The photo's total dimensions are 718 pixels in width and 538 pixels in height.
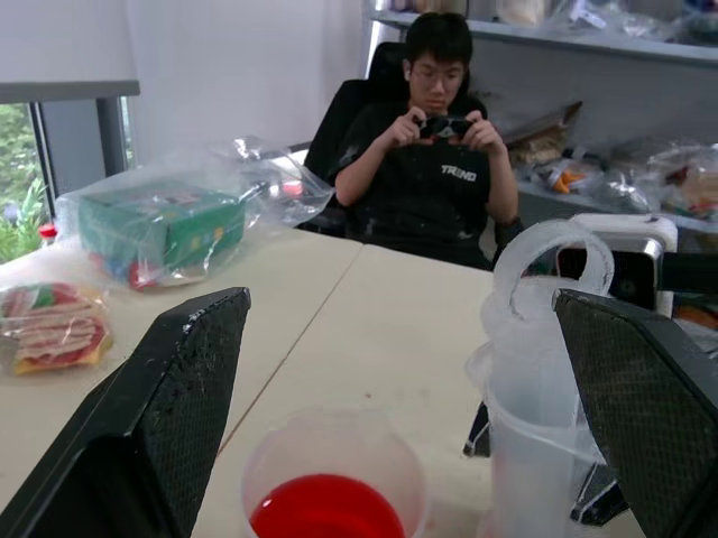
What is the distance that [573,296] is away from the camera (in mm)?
94

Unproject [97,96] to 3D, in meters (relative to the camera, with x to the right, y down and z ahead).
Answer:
(-0.483, -0.327, 0.805)

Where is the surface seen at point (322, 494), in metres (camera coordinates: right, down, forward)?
(-0.021, 0.132, 0.261)

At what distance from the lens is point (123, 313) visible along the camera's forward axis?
482mm

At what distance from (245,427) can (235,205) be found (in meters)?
0.35

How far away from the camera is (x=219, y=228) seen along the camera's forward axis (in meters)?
0.60

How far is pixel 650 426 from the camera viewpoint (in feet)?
0.23

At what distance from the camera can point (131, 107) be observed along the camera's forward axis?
89.7cm

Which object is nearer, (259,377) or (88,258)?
(259,377)

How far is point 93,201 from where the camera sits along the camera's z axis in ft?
1.71

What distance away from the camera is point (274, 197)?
0.71 meters

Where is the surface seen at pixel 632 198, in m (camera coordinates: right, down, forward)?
(0.852, -0.233, 1.362)

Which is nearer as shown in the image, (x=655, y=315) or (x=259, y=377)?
(x=655, y=315)

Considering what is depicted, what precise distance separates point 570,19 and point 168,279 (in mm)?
1440

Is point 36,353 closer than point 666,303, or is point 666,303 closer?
point 666,303

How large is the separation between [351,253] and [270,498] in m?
0.48

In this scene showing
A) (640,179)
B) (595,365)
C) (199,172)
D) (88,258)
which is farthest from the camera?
(640,179)

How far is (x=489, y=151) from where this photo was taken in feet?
3.77

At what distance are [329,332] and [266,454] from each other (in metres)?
0.25

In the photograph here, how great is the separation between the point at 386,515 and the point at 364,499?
0.02 metres

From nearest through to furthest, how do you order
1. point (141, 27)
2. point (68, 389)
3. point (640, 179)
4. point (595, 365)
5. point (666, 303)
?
1. point (595, 365)
2. point (666, 303)
3. point (68, 389)
4. point (141, 27)
5. point (640, 179)

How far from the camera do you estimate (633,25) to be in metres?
1.30

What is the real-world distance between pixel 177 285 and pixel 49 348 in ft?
0.56
